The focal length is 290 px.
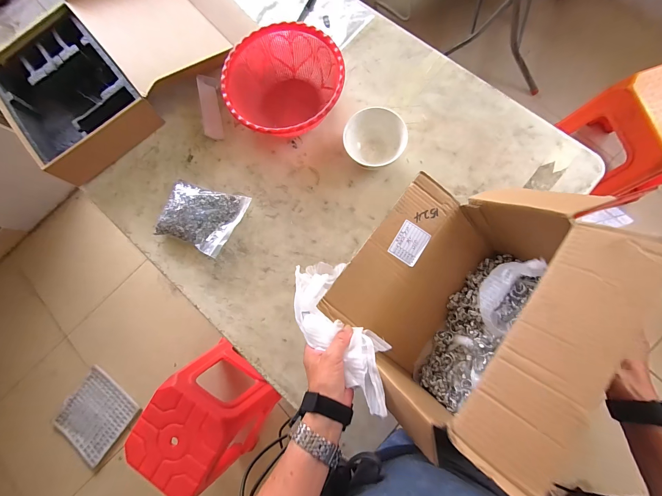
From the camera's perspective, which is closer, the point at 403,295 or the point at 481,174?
the point at 403,295

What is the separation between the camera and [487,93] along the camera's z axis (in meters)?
0.638

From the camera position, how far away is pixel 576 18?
119.3 cm

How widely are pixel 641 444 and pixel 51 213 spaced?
2237mm

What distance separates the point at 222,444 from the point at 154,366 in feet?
2.161

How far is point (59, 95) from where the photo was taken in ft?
2.347

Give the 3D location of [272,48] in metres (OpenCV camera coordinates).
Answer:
(-0.131, -0.449, 0.647)

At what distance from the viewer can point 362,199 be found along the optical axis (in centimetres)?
62.8

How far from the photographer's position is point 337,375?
379 millimetres

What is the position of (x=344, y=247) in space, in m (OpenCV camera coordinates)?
(0.028, 0.000, 0.608)

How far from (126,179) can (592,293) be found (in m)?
0.870

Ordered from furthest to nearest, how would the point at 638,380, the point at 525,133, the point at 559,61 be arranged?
the point at 559,61, the point at 525,133, the point at 638,380

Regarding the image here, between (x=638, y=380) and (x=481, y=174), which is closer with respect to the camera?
(x=638, y=380)

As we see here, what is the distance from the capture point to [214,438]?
0.827m

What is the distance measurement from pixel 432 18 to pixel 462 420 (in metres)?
1.763

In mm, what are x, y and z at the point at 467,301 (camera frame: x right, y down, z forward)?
(234, 91, 492)

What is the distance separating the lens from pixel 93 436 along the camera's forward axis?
1265 mm

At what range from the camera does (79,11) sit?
2.286 feet

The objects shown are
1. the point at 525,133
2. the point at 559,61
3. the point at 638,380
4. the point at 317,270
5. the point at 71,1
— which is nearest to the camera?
the point at 638,380

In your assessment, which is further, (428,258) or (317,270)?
(317,270)

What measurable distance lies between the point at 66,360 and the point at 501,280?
201.4 cm

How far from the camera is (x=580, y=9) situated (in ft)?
3.954

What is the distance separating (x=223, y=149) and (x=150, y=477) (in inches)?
37.50
